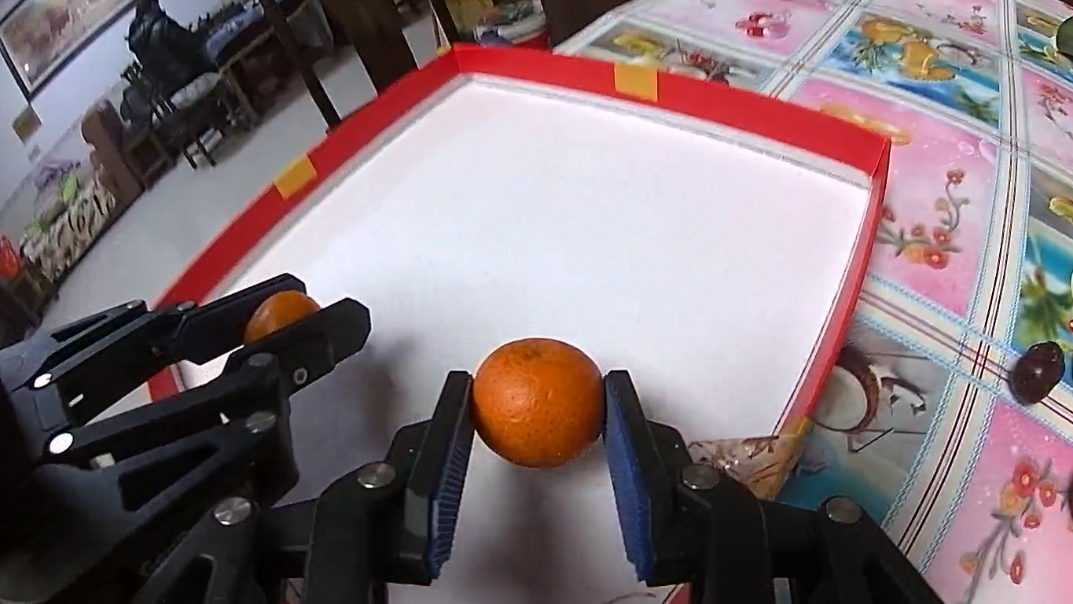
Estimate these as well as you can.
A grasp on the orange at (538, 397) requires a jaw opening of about 3.1 centimetres.
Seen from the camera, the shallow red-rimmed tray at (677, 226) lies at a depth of 18.1 centimetres.
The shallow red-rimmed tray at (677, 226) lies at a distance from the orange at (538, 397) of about 10.4 centimetres.
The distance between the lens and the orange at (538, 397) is 10.5 centimetres.
